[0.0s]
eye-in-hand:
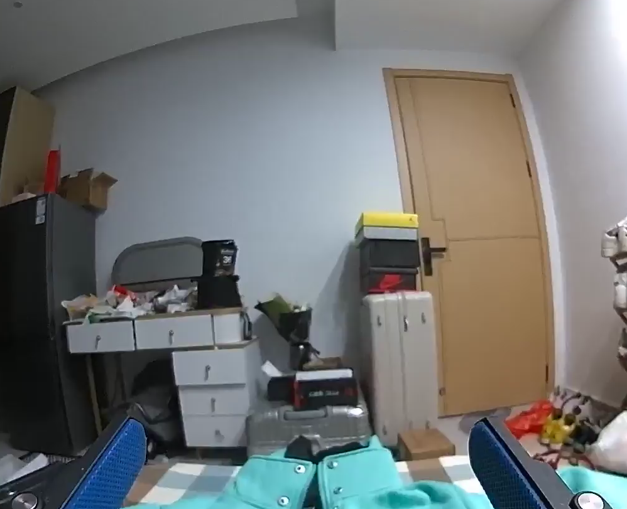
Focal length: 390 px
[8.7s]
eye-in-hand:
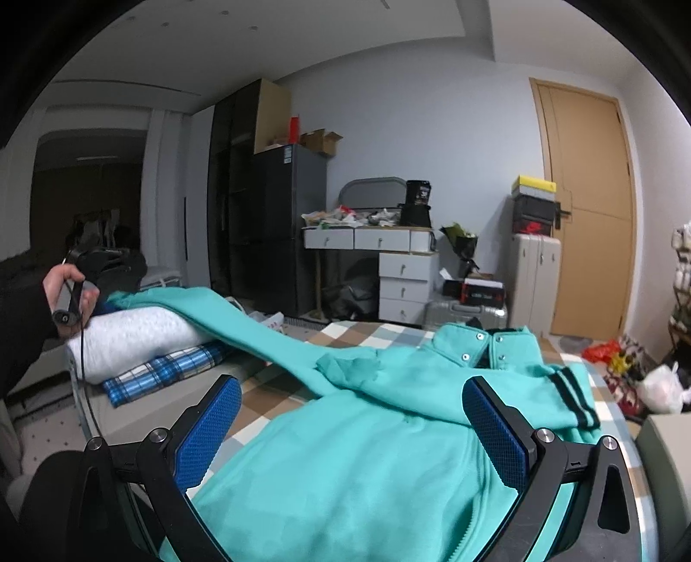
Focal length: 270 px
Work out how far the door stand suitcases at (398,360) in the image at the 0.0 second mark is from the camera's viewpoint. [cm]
136 cm.
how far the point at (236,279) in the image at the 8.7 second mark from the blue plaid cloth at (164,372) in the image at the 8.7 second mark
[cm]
Around 207 cm, point to point.
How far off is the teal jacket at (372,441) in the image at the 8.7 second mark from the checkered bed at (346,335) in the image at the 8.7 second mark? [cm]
Close to 33 cm.
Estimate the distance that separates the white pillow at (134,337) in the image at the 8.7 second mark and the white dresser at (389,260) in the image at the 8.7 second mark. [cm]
The distance is about 137 cm.
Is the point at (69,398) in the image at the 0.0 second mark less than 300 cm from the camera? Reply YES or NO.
YES
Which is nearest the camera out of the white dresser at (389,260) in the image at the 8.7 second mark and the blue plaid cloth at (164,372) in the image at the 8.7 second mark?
The blue plaid cloth, by the look of it.
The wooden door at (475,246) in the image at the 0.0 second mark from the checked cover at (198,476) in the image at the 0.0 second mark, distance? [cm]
I'd say 174 cm.
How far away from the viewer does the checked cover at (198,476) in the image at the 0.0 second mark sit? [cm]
It's about 53 cm away.
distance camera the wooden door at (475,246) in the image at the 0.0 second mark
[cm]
I'd say 189 cm.
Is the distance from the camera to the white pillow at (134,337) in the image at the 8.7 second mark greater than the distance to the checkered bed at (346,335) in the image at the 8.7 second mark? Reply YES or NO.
NO
